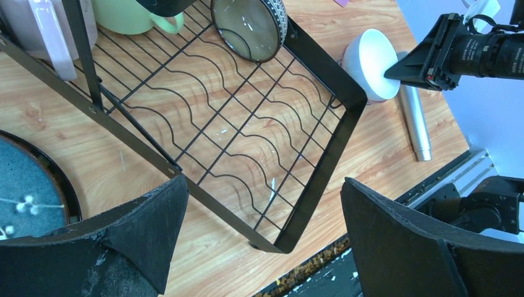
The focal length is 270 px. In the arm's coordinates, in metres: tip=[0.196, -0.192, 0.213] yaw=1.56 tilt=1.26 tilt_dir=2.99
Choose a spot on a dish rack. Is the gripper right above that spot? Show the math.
Dish rack: pixel (239, 124)
Spot straight below the gripper: (195, 215)
Error right in the picture ≈ 0.050 m
Error up in the picture ≈ 0.133 m
Picture right, in the arm's axes = (cos(yaw), sin(yaw)) = (cos(1.56), sin(1.56)) = (0.011, 1.000)
Picture up, in the arm's axes = (-sin(yaw), cos(yaw)) = (-1.000, 0.011)
Move = error right * picture right + error up * picture up = 0.050 * (0.011, 1.000) + 0.133 * (-1.000, 0.011) = (-0.132, 0.051) m
New position = tip + move = (0.196, -0.192) + (-0.132, 0.051) = (0.064, -0.141) m
Length of the move = sqrt((-0.132)^2 + 0.051^2) = 0.142 m
Lined up (within 0.02 m)? 0.142 >= 0.02, so no
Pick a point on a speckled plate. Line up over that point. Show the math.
Speckled plate: pixel (39, 201)
Spot straight below the gripper: (195, 215)
Error right in the picture ≈ -0.142 m
Error up in the picture ≈ -0.001 m
Picture right, in the arm's axes = (cos(yaw), sin(yaw)) = (cos(1.56), sin(1.56)) = (0.011, 1.000)
Picture up, in the arm's axes = (-sin(yaw), cos(yaw)) = (-1.000, 0.011)
Move = error right * picture right + error up * picture up = -0.142 * (0.011, 1.000) + (-0.001) * (-1.000, 0.011) = (-0.001, -0.142) m
New position = tip + move = (0.196, -0.192) + (-0.001, -0.142) = (0.195, -0.334) m
Length of the move = sqrt((-0.001)^2 + (-0.142)^2) = 0.142 m
Lined up to begin with (within 0.02 m)? 0.142 >= 0.02, so no
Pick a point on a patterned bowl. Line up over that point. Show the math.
Patterned bowl: pixel (249, 21)
Spot straight below the gripper: (195, 215)
Error right in the picture ≈ 0.037 m
Error up in the picture ≈ 0.262 m
Picture right, in the arm's axes = (cos(yaw), sin(yaw)) = (cos(1.56), sin(1.56)) = (0.011, 1.000)
Picture up, in the arm's axes = (-sin(yaw), cos(yaw)) = (-1.000, 0.011)
Move = error right * picture right + error up * picture up = 0.037 * (0.011, 1.000) + 0.262 * (-1.000, 0.011) = (-0.262, 0.040) m
New position = tip + move = (0.196, -0.192) + (-0.262, 0.040) = (-0.066, -0.152) m
Length of the move = sqrt((-0.262)^2 + 0.040^2) = 0.265 m
Lined up to begin with (within 0.02 m)? 0.265 >= 0.02, so no
